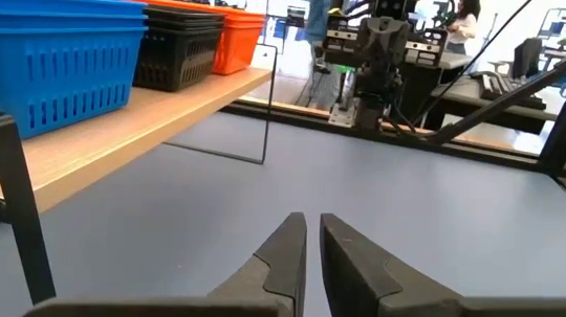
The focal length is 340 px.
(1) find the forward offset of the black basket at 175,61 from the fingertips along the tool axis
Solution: ~20.8 centimetres
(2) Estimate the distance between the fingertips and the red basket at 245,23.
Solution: ~34.4 centimetres
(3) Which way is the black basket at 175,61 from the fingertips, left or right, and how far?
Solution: Left 9.8 centimetres
